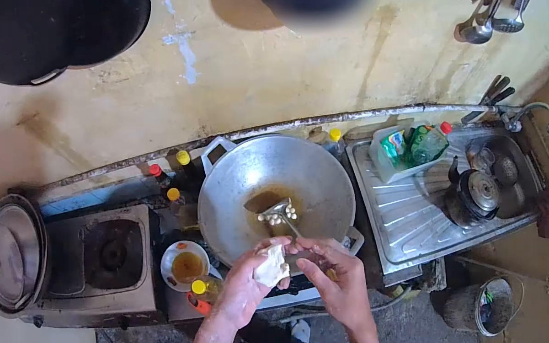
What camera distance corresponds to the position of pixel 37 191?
2.265 feet

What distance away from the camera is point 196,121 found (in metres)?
0.69

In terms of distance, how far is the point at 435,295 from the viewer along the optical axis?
4.469 feet

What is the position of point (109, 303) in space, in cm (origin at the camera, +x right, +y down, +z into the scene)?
(-49.7, 38.5, 67.2)

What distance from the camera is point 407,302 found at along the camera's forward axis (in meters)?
1.33

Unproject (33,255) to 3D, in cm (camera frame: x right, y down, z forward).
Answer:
(-70.2, 21.6, 56.5)

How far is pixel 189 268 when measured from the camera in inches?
31.83

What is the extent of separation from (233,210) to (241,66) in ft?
1.24

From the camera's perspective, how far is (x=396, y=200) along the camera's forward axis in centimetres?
80.0

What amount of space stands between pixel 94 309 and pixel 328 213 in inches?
30.15

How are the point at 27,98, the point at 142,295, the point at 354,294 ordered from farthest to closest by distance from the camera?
1. the point at 142,295
2. the point at 27,98
3. the point at 354,294

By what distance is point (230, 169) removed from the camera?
2.503ft

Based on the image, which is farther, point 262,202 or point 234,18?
point 262,202

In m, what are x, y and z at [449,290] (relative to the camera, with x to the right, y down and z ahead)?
(1.065, 0.666, 1.334)

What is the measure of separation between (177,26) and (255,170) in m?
0.46

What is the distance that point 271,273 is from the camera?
0.38 meters

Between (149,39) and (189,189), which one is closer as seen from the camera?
(149,39)

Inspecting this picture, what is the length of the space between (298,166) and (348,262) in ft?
1.49

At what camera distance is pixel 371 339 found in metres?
0.32

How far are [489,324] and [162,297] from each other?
1753 millimetres

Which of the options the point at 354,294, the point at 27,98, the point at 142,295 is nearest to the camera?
the point at 354,294

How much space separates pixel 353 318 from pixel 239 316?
0.15 m

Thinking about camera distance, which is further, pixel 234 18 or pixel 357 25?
pixel 357 25
